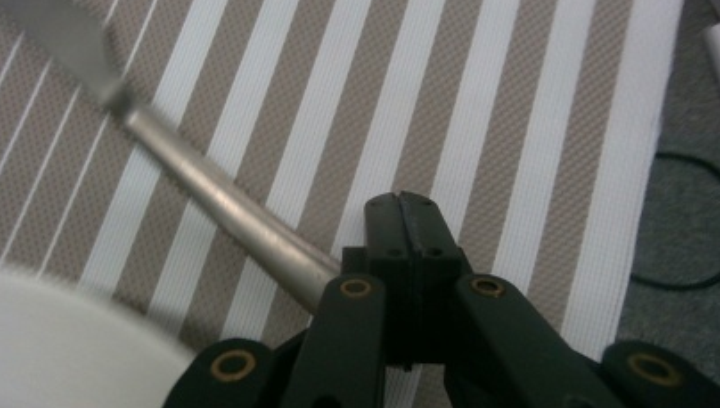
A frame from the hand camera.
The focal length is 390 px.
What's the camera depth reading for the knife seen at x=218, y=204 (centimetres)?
11.3 cm.
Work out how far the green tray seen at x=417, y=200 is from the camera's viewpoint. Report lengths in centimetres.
I can't find the green tray in this picture.
